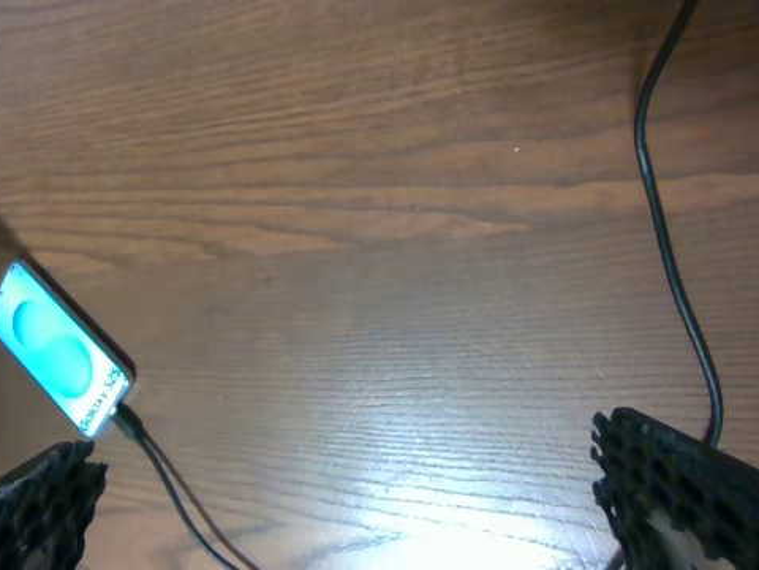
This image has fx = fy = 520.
Only counting the approach direction, the phone near (71, 361) is forward of the fingertip plane by twenty-five centimetres.
Measured against the claw, the phone near (71, 361) lies left.
